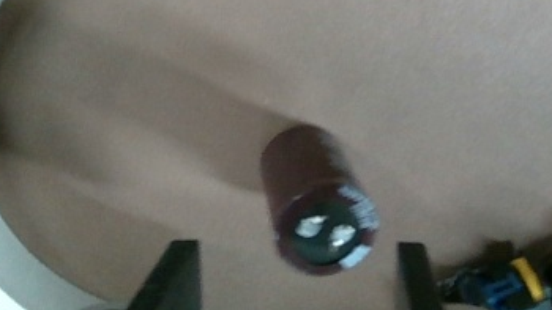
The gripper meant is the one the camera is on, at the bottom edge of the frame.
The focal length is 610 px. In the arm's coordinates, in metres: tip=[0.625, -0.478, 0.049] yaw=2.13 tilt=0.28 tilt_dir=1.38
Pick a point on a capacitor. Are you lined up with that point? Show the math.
Capacitor: pixel (319, 199)
Spot straight below the gripper: (292, 279)
Error right in the image ~ 0.008 m
Error up in the image ~ 0.024 m
Image right, in the arm's axes = (cos(yaw), sin(yaw)) = (cos(2.13), sin(2.13)) = (-0.531, 0.848)
Image up, in the arm's axes = (-sin(yaw), cos(yaw)) = (-0.848, -0.531)
Move = error right * image right + error up * image up = 0.008 * (-0.531, 0.848) + 0.024 * (-0.848, -0.531) = (-0.025, -0.006) m
Goal = tip + move = (0.625, -0.478) + (-0.025, -0.006) = (0.600, -0.484) m
Length of the move = sqrt((-0.025)**2 + (-0.006)**2) = 0.026 m
Lined up (within 0.02 m)? 0.026 >= 0.02, so no
